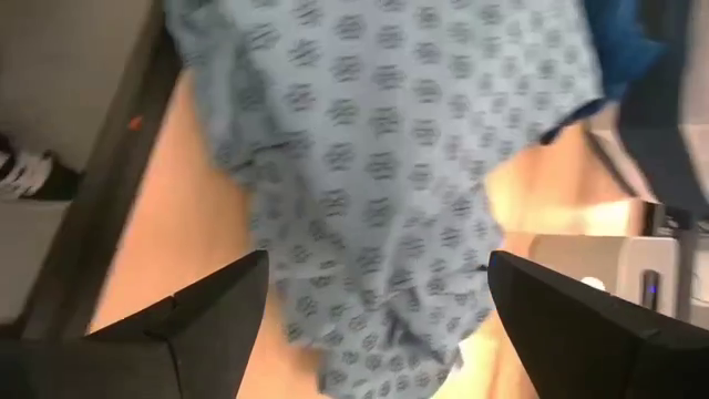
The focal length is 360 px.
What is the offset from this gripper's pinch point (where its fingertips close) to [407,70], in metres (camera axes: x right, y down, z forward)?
(0.013, -0.074, 0.042)

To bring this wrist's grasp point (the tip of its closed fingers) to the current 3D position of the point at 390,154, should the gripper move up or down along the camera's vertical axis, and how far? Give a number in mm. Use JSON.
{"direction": "up", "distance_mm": 38}

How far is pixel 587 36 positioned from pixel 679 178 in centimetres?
27.6

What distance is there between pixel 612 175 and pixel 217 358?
611mm

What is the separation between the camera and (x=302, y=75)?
0.142m

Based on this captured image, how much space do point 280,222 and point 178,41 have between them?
9.9cm

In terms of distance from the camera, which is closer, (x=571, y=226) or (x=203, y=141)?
(x=203, y=141)

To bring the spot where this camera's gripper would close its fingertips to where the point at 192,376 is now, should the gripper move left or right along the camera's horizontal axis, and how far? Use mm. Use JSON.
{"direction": "left", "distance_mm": 39}

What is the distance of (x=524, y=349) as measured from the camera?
0.297 feet

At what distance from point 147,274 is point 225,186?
5.8 cm

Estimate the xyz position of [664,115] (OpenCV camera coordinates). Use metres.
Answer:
(0.313, -0.086, 0.357)

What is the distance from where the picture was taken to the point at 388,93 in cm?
14.9

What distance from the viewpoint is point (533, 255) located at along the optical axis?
362 mm

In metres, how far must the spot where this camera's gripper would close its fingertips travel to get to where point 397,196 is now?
0.052

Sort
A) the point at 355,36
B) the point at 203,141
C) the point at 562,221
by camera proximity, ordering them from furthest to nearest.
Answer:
the point at 562,221
the point at 203,141
the point at 355,36

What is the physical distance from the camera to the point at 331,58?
5.62 inches

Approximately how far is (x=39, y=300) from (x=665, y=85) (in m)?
0.520

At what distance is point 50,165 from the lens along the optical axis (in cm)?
15.0

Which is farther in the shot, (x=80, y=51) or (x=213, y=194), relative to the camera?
(x=213, y=194)

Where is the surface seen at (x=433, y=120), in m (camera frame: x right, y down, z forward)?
(0.036, -0.036, 0.159)

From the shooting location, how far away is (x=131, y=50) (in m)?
0.164

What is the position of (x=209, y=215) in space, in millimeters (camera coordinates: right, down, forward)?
(-76, 8, 193)

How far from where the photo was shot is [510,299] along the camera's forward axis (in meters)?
0.096

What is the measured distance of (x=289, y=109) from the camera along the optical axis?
0.466 ft

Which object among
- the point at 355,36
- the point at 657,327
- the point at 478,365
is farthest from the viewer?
the point at 478,365

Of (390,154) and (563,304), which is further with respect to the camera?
(390,154)

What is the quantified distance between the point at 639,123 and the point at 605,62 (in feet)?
0.515
